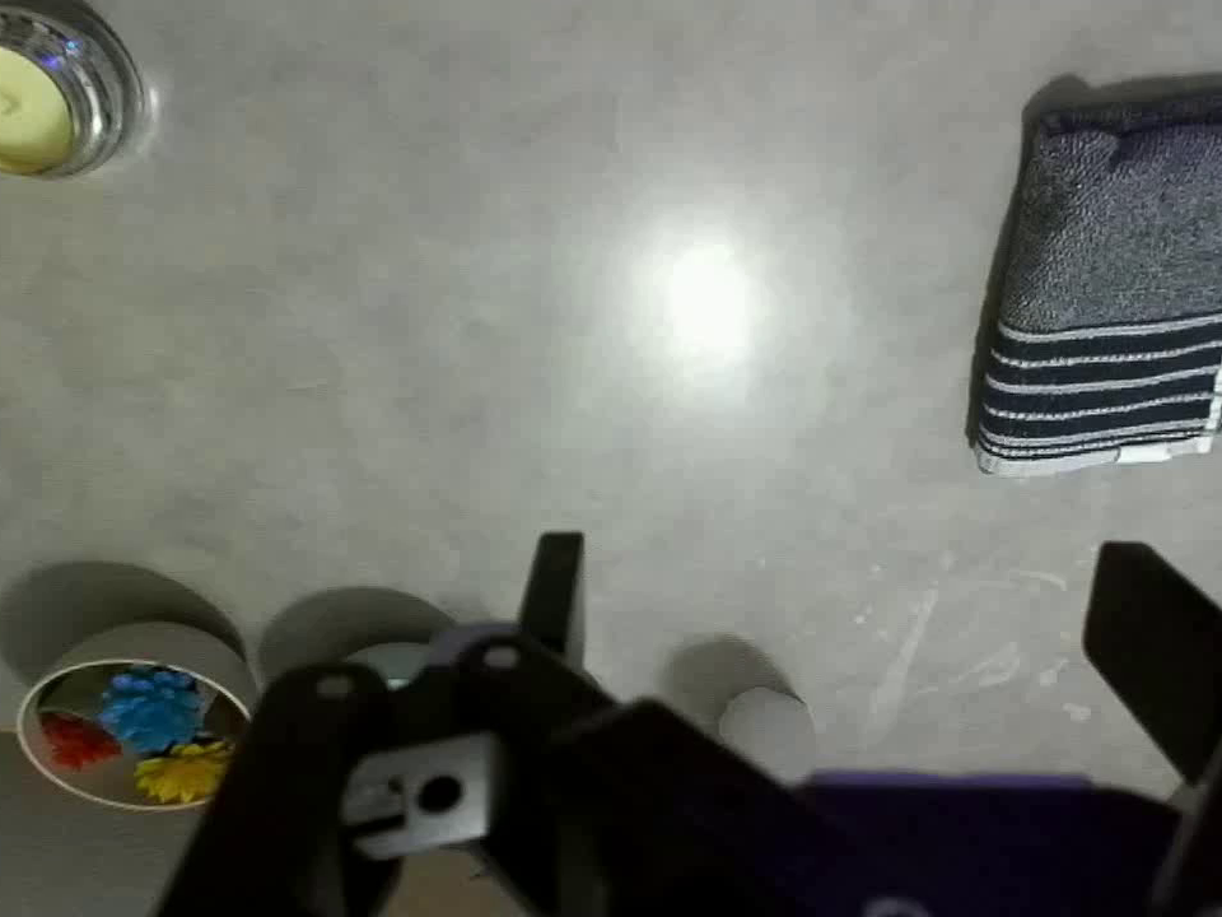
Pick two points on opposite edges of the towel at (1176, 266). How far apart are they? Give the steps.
Real size ≈ 25.6 cm
Edges: (1134, 464), (1218, 72)
Size in the image = √((1218 − 1134)² + (464 − 72)²) = 401 px
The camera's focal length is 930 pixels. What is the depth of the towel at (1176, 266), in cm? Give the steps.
Distance = focal length × real size / size in the image = 930 × 25.6 / 401 = 59.4 cm
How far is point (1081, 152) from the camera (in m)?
0.522
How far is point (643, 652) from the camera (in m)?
0.773
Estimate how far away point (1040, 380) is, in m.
0.608
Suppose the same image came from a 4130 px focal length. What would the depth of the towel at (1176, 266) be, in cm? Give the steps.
Distance = focal length × real size / size in the image = 4130 × 25.6 / 401 = 263.7 cm
